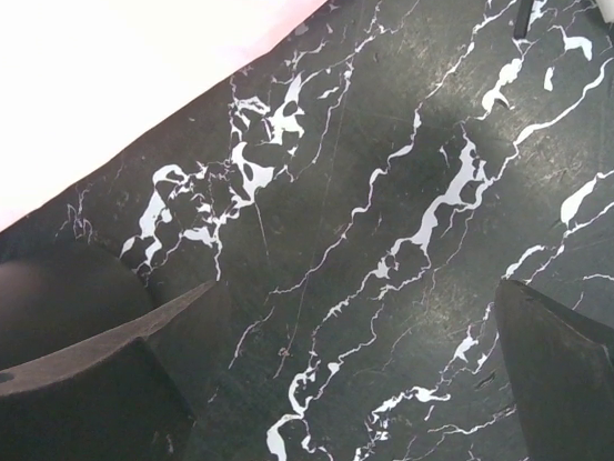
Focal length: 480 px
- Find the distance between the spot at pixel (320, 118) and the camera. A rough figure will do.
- 26 centimeters.
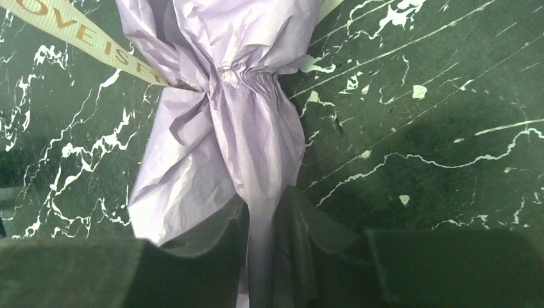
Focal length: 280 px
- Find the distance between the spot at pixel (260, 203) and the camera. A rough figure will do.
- 12 centimeters.
